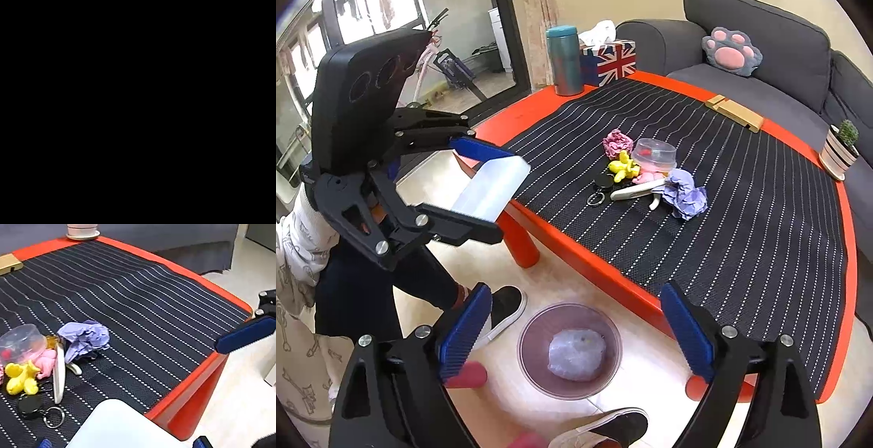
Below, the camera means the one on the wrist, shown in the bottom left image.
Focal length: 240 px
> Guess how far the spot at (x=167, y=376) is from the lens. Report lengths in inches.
Estimated at 10.4 in.
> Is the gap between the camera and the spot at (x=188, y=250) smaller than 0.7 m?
No
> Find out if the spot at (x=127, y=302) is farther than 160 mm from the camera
Yes
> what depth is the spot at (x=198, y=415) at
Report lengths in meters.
The camera is 0.626 m from the spot at (x=198, y=415).
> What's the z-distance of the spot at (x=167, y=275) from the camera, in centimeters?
47.5 cm or so.
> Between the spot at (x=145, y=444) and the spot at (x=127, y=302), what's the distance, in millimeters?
Around 301 mm, point to point.
